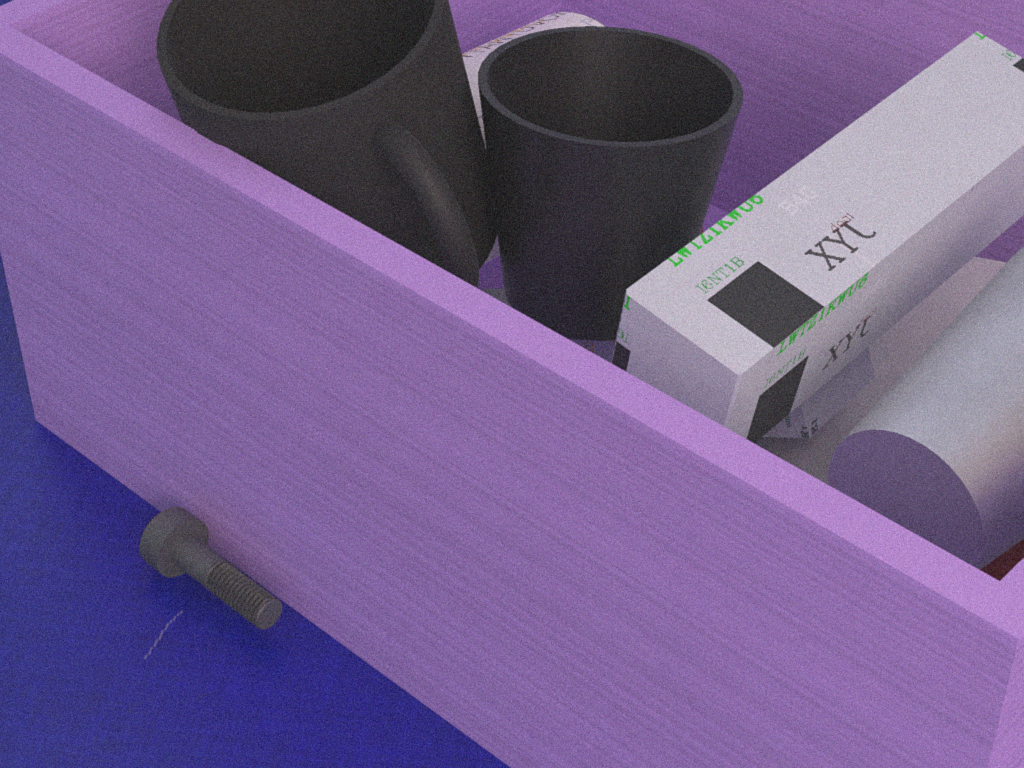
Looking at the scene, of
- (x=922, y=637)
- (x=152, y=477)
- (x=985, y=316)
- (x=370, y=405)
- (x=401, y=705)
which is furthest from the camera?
(x=152, y=477)

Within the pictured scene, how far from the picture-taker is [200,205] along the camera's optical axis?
1.888ft

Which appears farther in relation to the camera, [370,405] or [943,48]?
[943,48]

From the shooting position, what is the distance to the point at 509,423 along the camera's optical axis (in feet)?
1.697

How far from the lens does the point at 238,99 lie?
640 mm

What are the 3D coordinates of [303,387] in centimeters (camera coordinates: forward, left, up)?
(58.5, 6.3, -0.1)

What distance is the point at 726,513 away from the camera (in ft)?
1.545

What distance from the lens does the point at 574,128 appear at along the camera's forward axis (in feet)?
2.106

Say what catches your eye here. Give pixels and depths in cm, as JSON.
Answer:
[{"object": "cup", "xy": [598, 190], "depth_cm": 57.5}, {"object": "mug", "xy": [352, 130], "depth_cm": 56.3}]

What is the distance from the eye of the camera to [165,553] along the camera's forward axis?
0.662 meters

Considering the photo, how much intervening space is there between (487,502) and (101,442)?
21.7 centimetres

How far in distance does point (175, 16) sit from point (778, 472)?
25.4 centimetres

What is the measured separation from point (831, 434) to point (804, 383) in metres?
0.075

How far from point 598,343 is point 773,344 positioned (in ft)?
0.401

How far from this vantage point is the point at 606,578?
0.521 meters

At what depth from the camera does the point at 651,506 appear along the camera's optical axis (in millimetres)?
491

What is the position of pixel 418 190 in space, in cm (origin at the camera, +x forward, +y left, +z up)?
(55.6, 2.7, 5.6)

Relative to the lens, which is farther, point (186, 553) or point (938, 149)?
point (186, 553)
